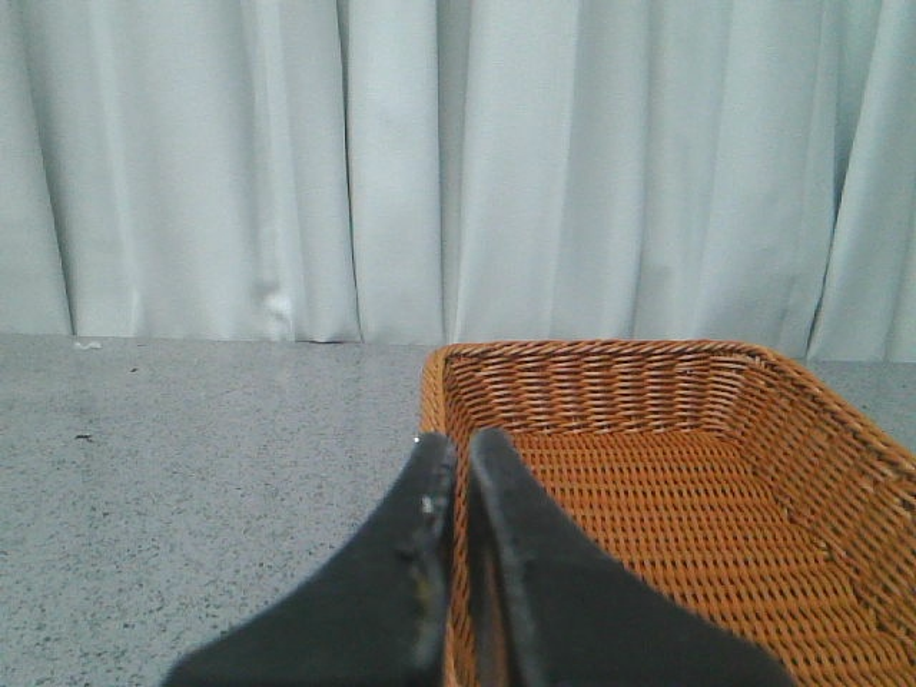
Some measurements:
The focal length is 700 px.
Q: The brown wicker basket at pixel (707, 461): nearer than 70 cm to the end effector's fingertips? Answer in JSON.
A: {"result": true}
